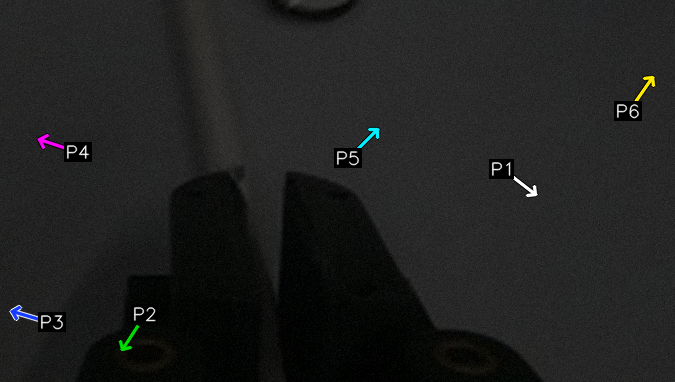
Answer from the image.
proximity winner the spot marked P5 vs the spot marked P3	spot marked P3
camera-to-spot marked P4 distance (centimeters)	11.5
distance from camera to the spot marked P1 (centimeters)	13.1
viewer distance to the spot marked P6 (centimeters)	14.6
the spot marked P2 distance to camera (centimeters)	6.5
